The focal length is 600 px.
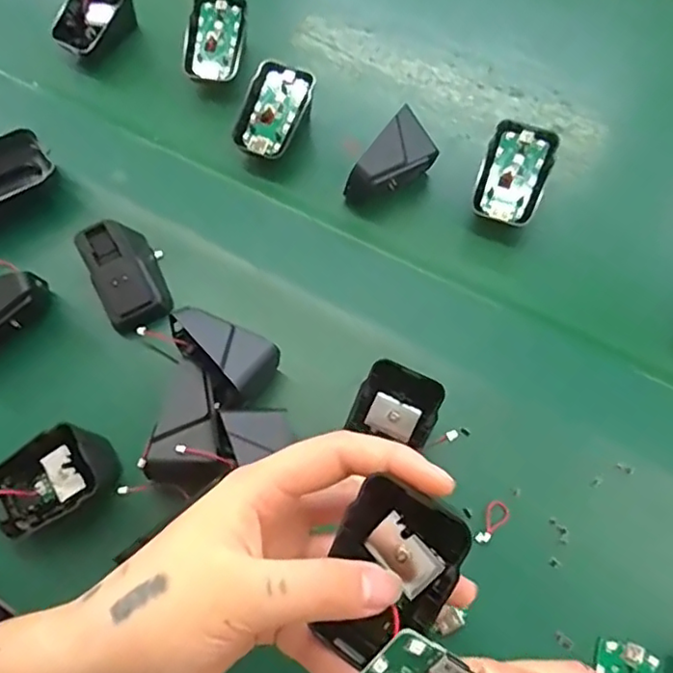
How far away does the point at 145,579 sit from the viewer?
20.7 centimetres

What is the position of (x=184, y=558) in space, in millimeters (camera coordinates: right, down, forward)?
(-53, 78, 211)

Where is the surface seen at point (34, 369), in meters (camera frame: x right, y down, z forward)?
(-0.198, 0.022, 0.393)

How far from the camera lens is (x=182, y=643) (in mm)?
196

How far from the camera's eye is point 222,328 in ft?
1.160

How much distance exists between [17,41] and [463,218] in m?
1.344

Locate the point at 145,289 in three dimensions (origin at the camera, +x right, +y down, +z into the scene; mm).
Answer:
(-121, -30, 379)

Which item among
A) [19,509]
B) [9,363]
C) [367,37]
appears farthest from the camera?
[367,37]

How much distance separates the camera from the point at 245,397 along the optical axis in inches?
14.13

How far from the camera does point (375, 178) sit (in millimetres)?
403

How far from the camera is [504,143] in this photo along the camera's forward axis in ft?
1.357

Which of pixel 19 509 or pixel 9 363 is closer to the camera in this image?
pixel 19 509

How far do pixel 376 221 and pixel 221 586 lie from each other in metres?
0.304

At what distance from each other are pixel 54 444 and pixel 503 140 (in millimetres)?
346

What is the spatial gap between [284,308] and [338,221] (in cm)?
7.5

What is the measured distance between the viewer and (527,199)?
407mm

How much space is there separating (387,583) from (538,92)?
411 mm

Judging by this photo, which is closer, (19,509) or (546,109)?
(19,509)

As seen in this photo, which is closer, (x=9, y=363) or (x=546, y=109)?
(x=9, y=363)

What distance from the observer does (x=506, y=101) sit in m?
0.469

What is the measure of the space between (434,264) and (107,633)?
0.320 metres

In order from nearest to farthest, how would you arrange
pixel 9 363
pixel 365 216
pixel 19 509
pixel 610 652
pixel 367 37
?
1. pixel 610 652
2. pixel 19 509
3. pixel 9 363
4. pixel 365 216
5. pixel 367 37

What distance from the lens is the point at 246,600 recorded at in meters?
0.198
